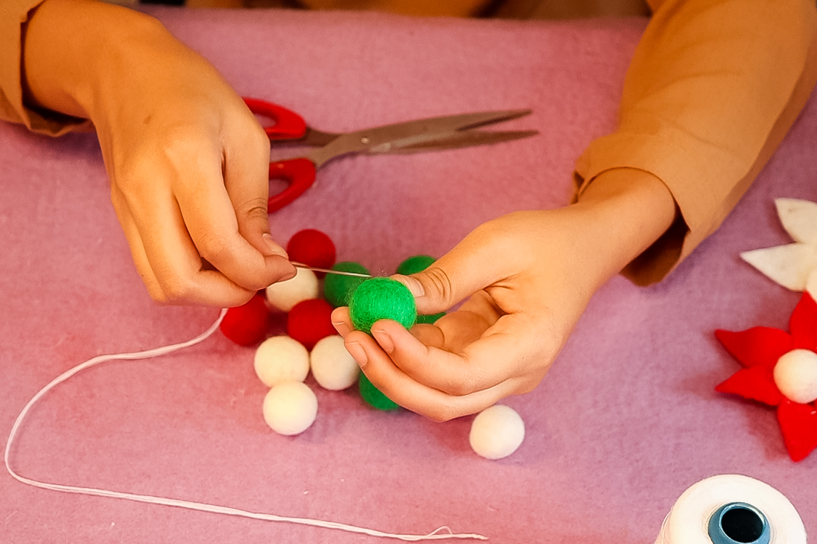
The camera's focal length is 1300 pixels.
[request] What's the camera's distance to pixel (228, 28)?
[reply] 0.946 meters
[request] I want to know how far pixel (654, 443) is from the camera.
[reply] 0.773 meters
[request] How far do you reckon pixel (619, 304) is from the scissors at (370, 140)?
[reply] 0.201 meters
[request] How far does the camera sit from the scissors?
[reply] 0.881 meters
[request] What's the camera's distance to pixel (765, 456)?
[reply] 0.768 meters
